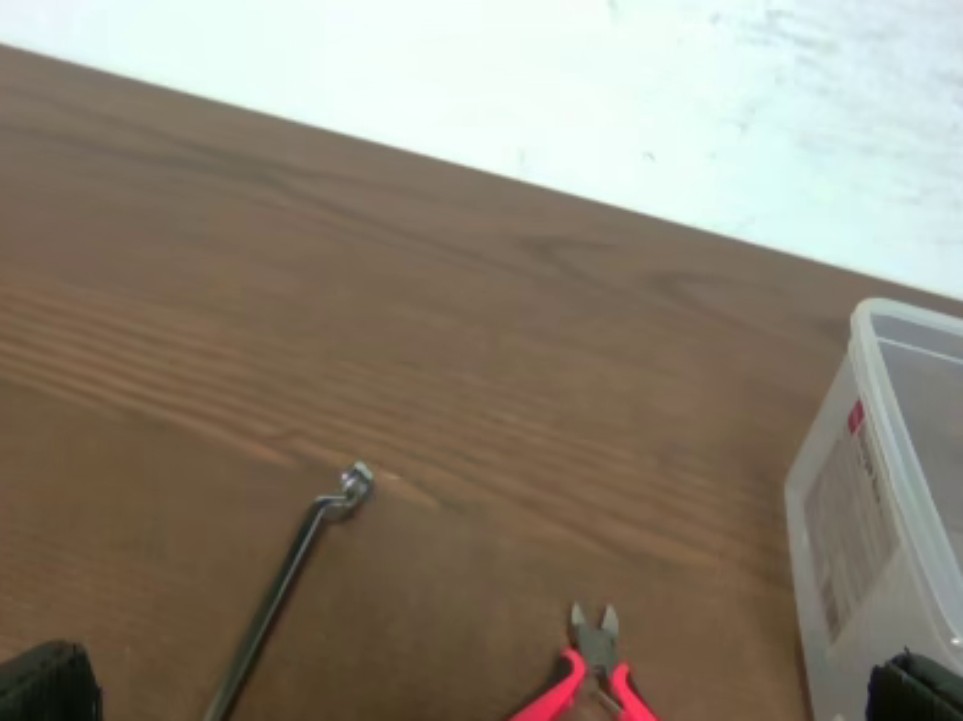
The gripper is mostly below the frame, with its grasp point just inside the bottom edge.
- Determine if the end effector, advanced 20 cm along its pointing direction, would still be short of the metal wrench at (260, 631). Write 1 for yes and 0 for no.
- 0
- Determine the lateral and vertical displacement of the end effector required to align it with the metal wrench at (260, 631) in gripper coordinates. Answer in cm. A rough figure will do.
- 8 cm left, 11 cm down.
